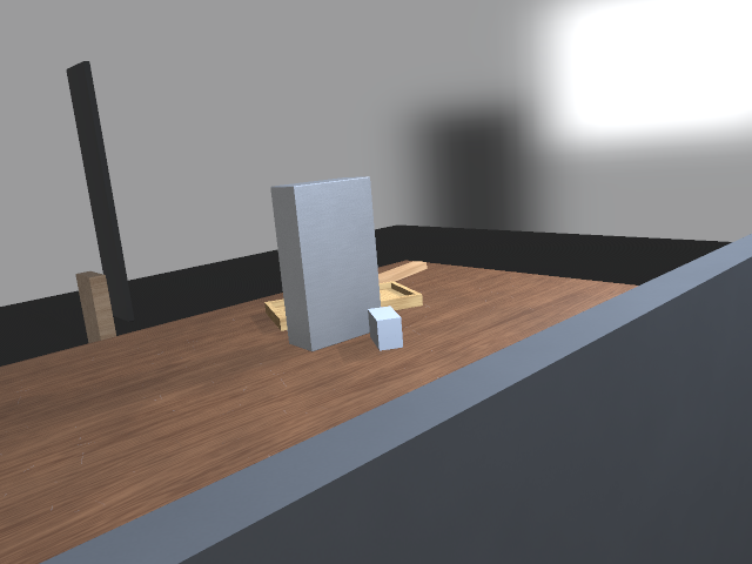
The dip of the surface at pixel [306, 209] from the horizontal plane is 90°.
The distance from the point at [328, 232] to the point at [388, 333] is 12.4 centimeters.
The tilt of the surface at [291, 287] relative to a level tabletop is 90°.
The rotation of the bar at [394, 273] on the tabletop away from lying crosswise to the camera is 54°.
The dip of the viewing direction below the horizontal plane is 12°.
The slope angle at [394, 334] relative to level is 90°.
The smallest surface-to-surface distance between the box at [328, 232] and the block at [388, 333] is 1.2 centimeters.
